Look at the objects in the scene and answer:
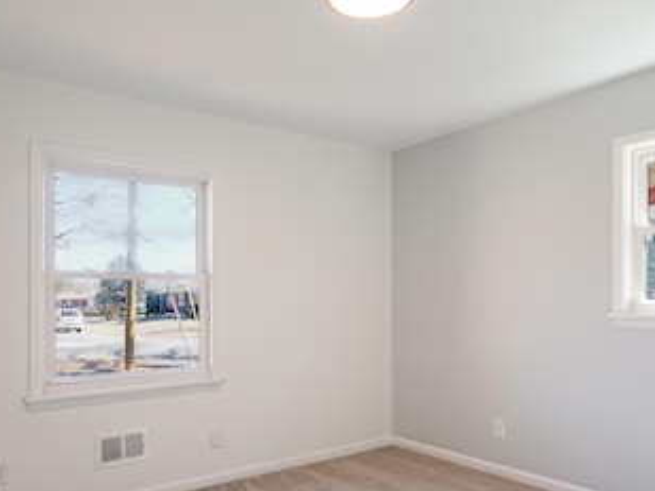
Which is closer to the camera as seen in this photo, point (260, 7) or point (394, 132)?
point (260, 7)

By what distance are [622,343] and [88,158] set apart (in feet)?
11.0

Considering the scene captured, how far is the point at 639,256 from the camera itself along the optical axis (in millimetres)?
3355

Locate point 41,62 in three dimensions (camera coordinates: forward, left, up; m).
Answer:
(3.23, 1.52, 0.97)

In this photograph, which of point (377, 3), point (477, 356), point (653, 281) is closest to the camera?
point (377, 3)

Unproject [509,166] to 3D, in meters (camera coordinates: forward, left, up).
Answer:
(4.02, -1.27, 0.53)

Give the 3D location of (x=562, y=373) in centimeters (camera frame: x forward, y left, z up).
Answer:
(361, -151, -83)

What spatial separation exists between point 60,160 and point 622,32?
10.2ft

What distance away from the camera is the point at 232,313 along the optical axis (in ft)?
13.3

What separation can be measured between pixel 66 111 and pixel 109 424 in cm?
188

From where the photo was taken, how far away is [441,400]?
4.42 metres

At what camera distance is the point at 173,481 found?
3693 millimetres

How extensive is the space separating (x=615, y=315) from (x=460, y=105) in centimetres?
165

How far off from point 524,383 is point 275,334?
5.88ft

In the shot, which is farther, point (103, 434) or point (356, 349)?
point (356, 349)

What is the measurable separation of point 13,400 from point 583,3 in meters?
3.50

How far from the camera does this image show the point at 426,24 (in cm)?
277

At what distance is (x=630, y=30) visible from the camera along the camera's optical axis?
2792 mm

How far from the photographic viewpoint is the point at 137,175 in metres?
3.79

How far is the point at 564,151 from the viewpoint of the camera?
12.1ft

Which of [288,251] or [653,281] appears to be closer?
[653,281]

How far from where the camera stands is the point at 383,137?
4595mm

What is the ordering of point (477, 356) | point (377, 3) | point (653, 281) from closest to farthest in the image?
point (377, 3)
point (653, 281)
point (477, 356)
